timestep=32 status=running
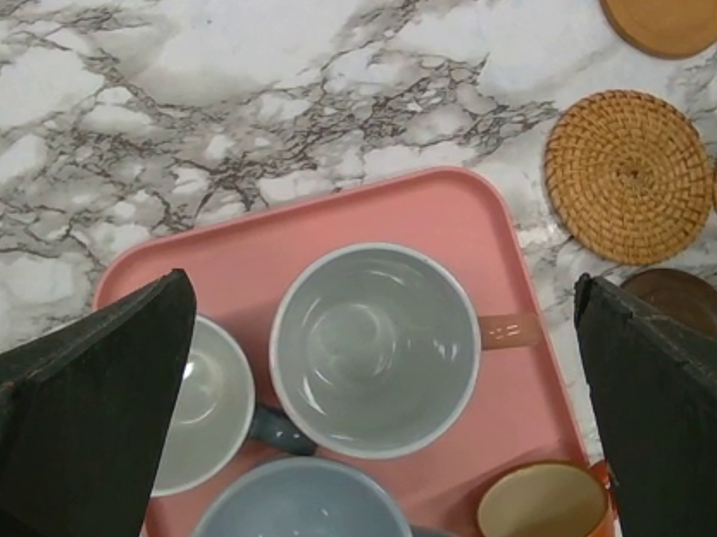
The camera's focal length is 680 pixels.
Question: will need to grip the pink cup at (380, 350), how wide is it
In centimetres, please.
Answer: 8.1 cm

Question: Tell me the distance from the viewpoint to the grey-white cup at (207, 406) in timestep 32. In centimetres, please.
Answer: 29.9 cm

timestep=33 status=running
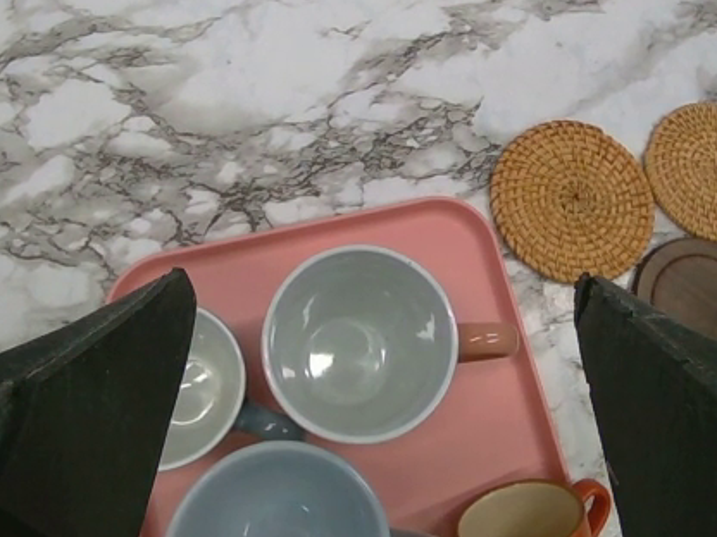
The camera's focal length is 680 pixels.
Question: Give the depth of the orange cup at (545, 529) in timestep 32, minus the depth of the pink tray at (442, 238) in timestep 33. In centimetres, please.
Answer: -8.3 cm

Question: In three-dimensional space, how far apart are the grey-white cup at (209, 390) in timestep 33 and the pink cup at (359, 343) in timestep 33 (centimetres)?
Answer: 7.4 cm

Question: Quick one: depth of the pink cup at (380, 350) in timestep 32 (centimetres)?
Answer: 31.7 cm

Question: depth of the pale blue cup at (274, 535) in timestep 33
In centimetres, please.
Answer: 30.2 cm

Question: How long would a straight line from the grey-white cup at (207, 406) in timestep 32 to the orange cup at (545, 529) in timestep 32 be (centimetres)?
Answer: 16.9 cm

